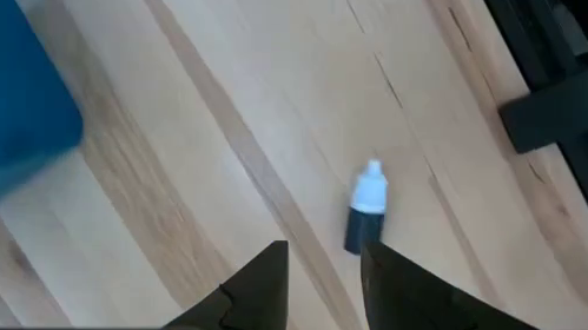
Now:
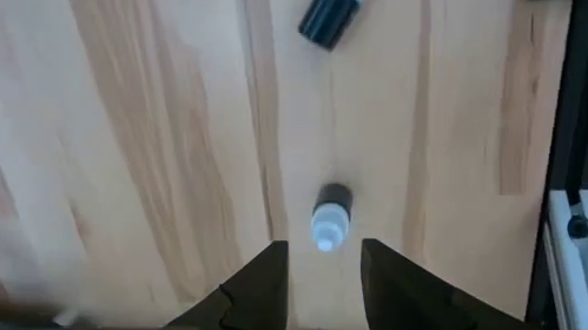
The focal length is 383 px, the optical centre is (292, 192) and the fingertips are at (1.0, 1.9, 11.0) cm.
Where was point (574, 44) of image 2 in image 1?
[578, 170]
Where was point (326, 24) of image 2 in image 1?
[367, 239]
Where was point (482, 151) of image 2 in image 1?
[548, 276]
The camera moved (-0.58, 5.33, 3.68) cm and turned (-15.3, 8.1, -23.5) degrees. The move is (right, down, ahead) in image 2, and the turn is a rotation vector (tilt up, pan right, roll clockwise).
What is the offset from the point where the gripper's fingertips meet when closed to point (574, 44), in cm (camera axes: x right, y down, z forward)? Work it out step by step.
In image 1: (578, 170)
Lens distortion: small
Corrected for the turn = (578, 170) rotated by (15.3, -8.1, 23.5) degrees = (511, 172)
Parallax in y = 172 - 44 = 128 px
Pixels from centre = 172 - 192 = -20 px
Depth = (focal length * move down - pixels from centre * move ahead) / parallax = (383 * 5.33 - (-20) * 3.68) / 128 = (2041.39 - (-73.6)) / 128 = 2114.99 / 128 = 16.5 cm
Right of the camera ~ 12.3 cm
Down from the camera ~ -6.5 cm
From the fingertips = (right, down, depth) - fingertips = (12.3, -6.5, 16.5) - (1.0, 1.9, 11.0) = (11.3, -8.4, 5.5) cm
Between the fingers? no
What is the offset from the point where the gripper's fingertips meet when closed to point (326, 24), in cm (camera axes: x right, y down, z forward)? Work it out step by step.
In image 1: (367, 239)
Lens distortion: small
Corrected for the turn = (367, 239) rotated by (15.3, -8.1, 23.5) degrees = (309, 154)
Parallax in y = 154 - 24 = 130 px
Pixels from centre = 154 - 192 = -38 px
Depth = (focal length * move down - pixels from centre * move ahead) / parallax = (383 * 5.33 - (-38) * 3.68) / 130 = (2041.39 - (-139.84)) / 130 = 2181.23 / 130 = 16.8 cm
Right of the camera = (x - centre x) * depth / focal length = (326 - 292) * 16.8 / 383 = 1.5 cm
Down from the camera = (y - centre y) * depth / focal length = (24 - 192) * 16.8 / 383 = -7.4 cm
From the fingertips = (right, down, depth) - fingertips = (1.5, -7.4, 16.8) - (1.0, 1.9, 11.0) = (0.5, -9.3, 5.8) cm
Between the fingers? no
